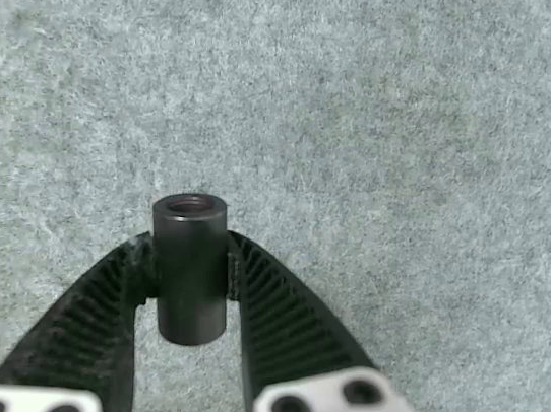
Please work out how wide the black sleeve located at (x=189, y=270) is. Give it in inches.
I'd say 0.8 in.
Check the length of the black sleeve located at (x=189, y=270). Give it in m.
Around 0.044 m, longest side.
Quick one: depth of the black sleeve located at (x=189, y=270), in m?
I'd estimate 0.125 m.
